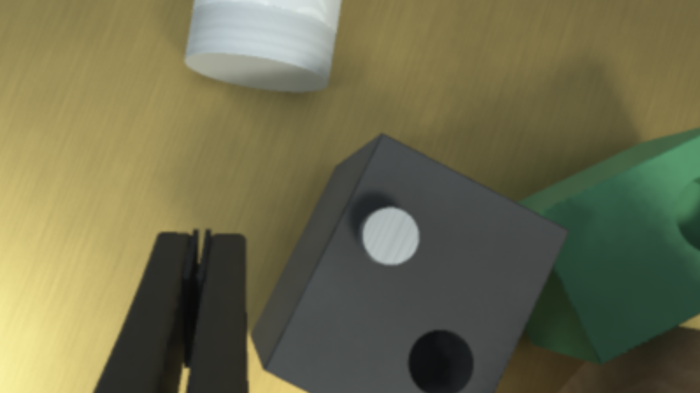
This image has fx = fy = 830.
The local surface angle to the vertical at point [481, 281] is 90°.
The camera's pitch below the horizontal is 80°.
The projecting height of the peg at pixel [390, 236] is 0.6 centimeters.
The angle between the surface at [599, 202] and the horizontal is 0°.
